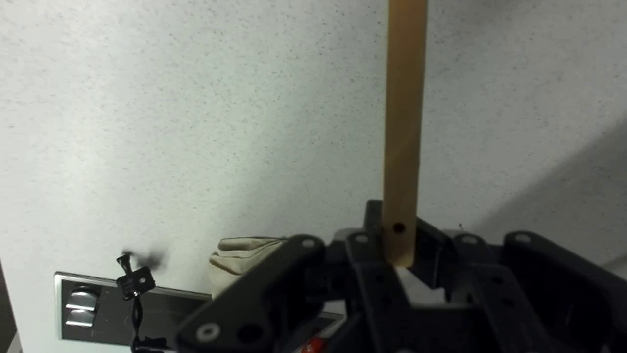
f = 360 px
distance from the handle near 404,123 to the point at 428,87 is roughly 9.7 inches
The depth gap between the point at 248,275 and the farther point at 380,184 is 13.2 inches.
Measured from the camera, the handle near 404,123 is 4.5 inches away.
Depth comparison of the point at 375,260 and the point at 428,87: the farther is the point at 428,87.
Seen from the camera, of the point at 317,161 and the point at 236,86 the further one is the point at 317,161.
